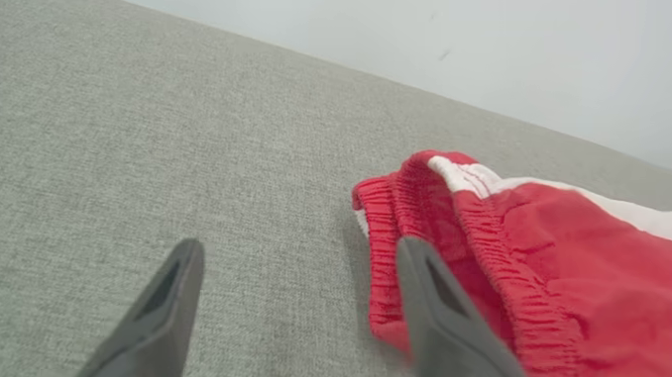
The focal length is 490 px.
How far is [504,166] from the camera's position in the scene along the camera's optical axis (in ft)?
1.12

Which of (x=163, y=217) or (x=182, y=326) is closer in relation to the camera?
(x=182, y=326)

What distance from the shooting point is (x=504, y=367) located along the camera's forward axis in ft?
0.24

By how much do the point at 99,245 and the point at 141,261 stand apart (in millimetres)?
16

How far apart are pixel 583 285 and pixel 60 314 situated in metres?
0.18

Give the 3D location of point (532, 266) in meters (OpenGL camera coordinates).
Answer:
(0.076, -0.031, -0.189)

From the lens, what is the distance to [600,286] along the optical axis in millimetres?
178

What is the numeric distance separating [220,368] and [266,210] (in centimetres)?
8.1

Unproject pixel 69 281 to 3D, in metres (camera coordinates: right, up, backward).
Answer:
(-0.091, -0.032, -0.154)

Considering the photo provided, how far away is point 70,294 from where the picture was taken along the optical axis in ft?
0.49

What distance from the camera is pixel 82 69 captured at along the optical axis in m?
0.26

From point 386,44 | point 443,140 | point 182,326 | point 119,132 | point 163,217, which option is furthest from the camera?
point 386,44

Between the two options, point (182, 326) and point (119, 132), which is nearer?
point (182, 326)

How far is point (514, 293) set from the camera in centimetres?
17.0

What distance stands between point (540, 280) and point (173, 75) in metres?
0.23

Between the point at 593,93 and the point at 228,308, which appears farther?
the point at 593,93

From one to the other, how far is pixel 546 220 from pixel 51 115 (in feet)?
0.73

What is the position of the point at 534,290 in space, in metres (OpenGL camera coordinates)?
(0.071, -0.037, -0.173)

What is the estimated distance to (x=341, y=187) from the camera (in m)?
0.25

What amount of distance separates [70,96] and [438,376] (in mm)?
227

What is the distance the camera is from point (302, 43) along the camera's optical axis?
57.1 cm

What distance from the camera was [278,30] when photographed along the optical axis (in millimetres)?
559

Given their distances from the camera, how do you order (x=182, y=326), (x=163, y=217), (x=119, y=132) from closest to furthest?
1. (x=182, y=326)
2. (x=163, y=217)
3. (x=119, y=132)
